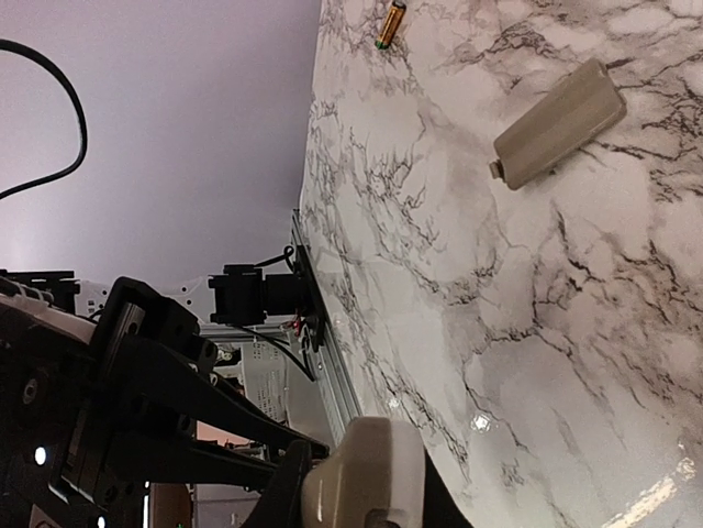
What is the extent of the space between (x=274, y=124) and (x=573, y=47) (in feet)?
1.93

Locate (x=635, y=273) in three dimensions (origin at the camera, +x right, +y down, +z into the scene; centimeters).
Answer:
(8.6, 0.4, 8.8)

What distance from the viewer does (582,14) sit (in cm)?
9.3

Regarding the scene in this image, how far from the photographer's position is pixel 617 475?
0.279 ft

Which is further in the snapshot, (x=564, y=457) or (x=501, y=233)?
(x=501, y=233)

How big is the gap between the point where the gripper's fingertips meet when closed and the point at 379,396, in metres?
0.21

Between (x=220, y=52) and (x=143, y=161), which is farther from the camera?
(x=143, y=161)

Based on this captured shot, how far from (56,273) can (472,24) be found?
50.4cm

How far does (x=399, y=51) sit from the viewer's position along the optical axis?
0.791 feet

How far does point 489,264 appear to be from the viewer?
0.16 metres

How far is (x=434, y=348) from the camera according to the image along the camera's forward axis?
211 mm

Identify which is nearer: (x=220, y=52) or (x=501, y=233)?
(x=501, y=233)

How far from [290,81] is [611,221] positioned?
0.60 m

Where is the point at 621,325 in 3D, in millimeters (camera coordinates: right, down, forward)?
(85, 19, 93)

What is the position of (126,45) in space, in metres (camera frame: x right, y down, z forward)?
(-0.364, -0.363, 0.496)

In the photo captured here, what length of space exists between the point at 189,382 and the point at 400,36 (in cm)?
25.4

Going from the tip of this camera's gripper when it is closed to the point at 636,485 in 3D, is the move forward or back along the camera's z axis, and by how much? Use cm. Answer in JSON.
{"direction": "back", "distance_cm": 1.7}

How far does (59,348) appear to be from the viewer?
0.276ft

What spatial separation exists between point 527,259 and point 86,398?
178 millimetres

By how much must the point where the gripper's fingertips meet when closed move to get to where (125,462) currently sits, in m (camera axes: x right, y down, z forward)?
(-0.081, 0.021, 0.014)

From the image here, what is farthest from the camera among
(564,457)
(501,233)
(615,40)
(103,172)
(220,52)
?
(103,172)

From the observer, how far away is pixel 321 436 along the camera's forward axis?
525 mm

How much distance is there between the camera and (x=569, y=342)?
0.11 metres

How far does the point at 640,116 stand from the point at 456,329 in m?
0.14

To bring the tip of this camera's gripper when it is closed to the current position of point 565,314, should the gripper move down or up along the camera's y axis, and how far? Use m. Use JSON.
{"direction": "up", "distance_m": 0.033}

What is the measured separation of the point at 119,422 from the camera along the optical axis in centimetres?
11.5

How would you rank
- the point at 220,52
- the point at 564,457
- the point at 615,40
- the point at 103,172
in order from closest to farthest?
1. the point at 615,40
2. the point at 564,457
3. the point at 220,52
4. the point at 103,172
